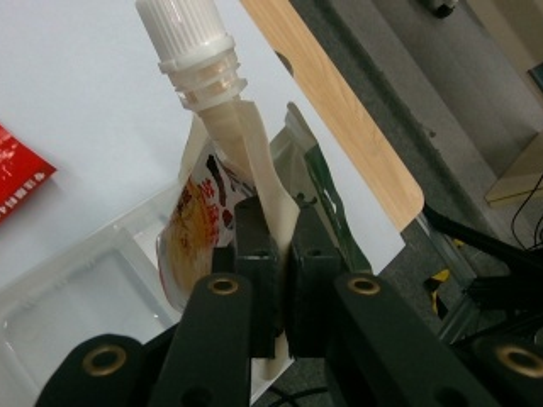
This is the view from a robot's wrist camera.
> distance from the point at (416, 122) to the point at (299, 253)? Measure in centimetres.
146.3 cm
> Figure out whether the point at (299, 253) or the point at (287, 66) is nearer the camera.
The point at (299, 253)
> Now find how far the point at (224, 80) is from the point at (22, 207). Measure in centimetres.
25.9 cm
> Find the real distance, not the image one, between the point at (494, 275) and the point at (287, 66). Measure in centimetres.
126.9 cm
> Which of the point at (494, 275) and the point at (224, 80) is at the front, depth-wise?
The point at (224, 80)
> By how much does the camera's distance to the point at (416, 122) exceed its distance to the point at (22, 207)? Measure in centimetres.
114.2 cm
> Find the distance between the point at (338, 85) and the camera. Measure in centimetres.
47.6 cm
